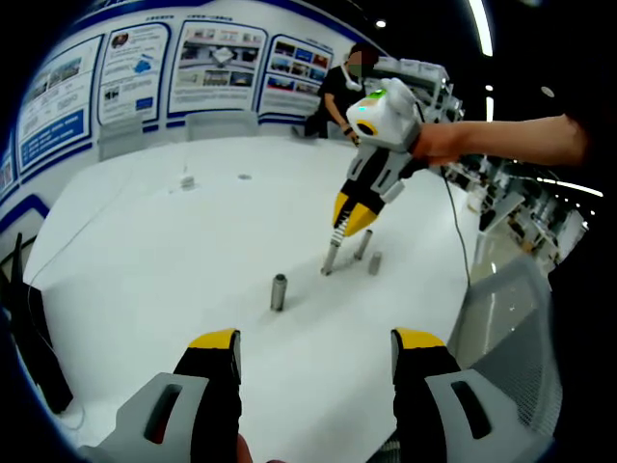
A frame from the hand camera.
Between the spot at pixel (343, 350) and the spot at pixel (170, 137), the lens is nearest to the spot at pixel (343, 350).
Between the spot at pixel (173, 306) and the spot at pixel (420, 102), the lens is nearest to the spot at pixel (173, 306).
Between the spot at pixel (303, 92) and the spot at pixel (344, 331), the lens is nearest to the spot at pixel (344, 331).
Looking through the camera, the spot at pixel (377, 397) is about 16.4 cm away.
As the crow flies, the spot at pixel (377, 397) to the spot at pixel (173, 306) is 26.3 cm.
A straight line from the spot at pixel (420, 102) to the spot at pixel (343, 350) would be 281.8 cm long.
